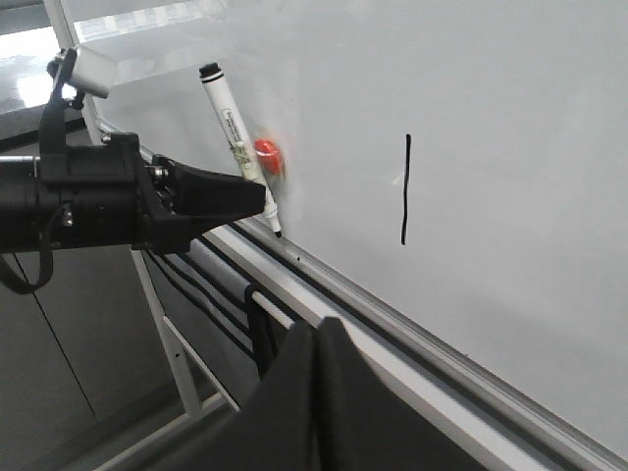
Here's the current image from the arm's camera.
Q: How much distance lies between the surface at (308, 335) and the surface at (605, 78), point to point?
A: Approximately 139 millimeters.
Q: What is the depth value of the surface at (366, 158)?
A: The camera is 272 millimeters from the surface at (366, 158).
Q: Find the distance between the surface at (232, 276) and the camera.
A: Approximately 539 millimeters.
